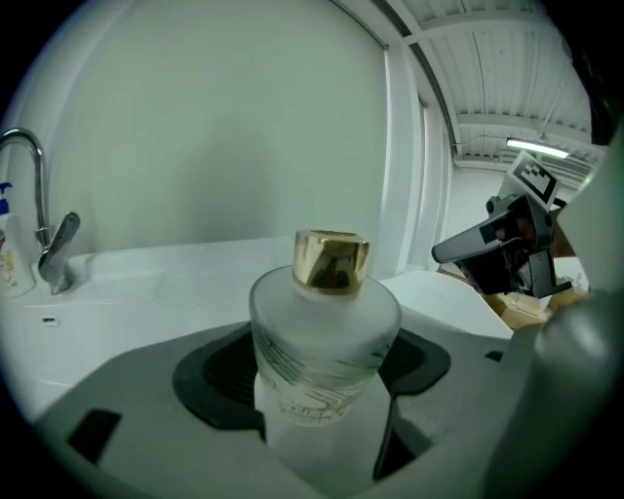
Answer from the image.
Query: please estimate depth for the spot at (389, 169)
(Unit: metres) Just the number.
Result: 0.930
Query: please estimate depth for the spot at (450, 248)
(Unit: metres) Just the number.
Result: 0.137
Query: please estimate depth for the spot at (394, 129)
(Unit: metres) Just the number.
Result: 0.834
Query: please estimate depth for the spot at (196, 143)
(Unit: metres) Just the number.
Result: 0.290
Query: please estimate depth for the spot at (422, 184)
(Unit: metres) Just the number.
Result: 1.426
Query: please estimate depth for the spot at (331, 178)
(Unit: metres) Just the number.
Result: 0.626
